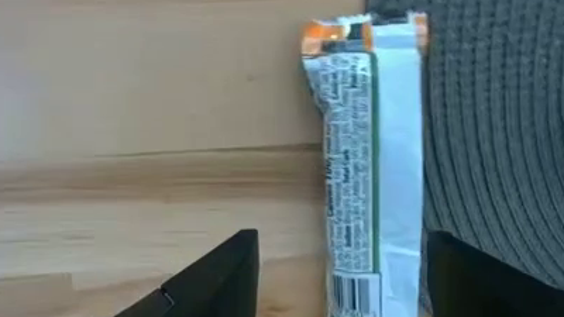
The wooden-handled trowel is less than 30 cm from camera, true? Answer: Wooden-handled trowel not visible
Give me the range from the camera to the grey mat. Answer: ~16.6 cm
